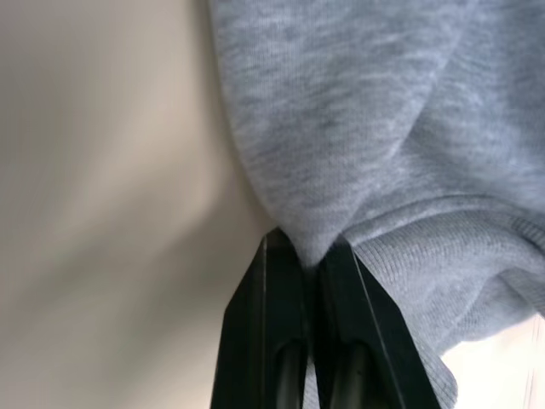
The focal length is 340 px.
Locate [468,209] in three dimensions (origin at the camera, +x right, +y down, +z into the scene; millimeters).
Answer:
(58, 2, 97)

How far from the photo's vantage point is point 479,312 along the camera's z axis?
12.3 centimetres

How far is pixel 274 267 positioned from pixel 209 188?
3.0cm

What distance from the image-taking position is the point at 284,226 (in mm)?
70

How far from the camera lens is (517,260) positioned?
10.5 cm

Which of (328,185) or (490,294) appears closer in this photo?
(328,185)

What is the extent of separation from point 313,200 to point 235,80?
0.096 feet

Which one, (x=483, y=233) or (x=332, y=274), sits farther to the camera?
(x=483, y=233)

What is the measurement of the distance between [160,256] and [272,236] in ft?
0.10

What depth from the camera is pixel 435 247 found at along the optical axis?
0.303ft

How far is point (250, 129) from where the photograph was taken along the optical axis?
0.07 meters

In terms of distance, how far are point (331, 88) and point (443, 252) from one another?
0.06 metres

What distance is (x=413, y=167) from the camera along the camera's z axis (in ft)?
0.28

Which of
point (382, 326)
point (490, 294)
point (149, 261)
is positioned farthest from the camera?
point (490, 294)

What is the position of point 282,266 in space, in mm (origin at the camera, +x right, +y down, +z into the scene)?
(3, 12, 66)

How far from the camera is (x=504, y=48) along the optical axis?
80 mm

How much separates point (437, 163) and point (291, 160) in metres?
0.04

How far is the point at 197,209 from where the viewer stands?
0.09m

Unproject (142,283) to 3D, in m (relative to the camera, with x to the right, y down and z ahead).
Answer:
(-0.031, 0.020, 0.082)

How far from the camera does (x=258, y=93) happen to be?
6.9cm

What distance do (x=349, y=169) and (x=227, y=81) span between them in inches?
1.22

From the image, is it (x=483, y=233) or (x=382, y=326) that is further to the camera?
(x=483, y=233)

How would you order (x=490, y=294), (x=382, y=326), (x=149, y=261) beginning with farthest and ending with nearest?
(x=490, y=294) → (x=149, y=261) → (x=382, y=326)
